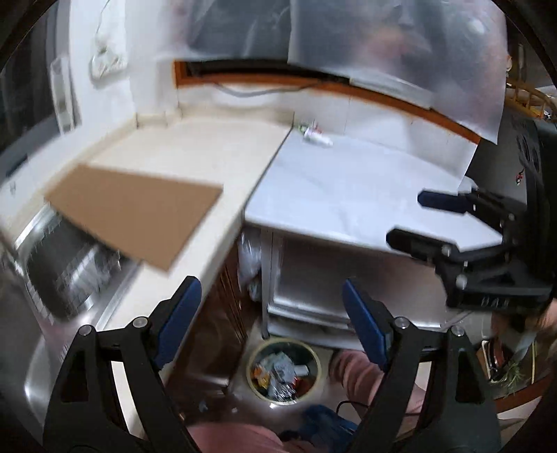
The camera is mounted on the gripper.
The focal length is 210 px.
depth at the cream tabletop at pixel 195,146	463 mm
pixel 408,146 z-depth	504 mm
pixel 128,300 to the cream tabletop at pixel 195,146 dist	378 mm
pixel 376,262 depth (from camera)	342 mm
pixel 128,300 range from camera	191 mm
pixel 147,203 depth from viewpoint	300 mm
pixel 395,166 depth (from camera)	448 mm
camera range to pixel 176,77	540 mm
